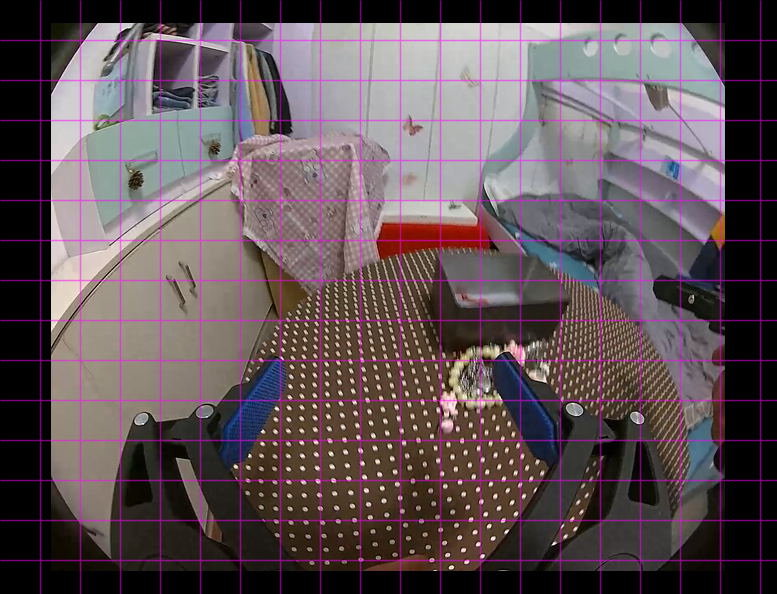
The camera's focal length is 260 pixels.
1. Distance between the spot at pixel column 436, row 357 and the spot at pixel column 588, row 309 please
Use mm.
Around 273 mm.
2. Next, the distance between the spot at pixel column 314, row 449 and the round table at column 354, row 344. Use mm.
About 121 mm apart.
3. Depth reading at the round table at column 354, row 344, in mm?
266 mm or so.
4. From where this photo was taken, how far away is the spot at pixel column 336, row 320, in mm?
Approximately 293 mm.
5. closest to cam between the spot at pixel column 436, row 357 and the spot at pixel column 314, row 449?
Looks like the spot at pixel column 314, row 449.
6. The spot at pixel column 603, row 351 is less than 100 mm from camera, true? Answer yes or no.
No.
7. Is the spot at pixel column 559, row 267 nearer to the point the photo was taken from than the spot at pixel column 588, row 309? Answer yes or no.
No.
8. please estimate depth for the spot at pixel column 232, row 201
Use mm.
Roughly 792 mm.
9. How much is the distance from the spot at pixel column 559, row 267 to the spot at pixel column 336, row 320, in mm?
Roughly 1051 mm.
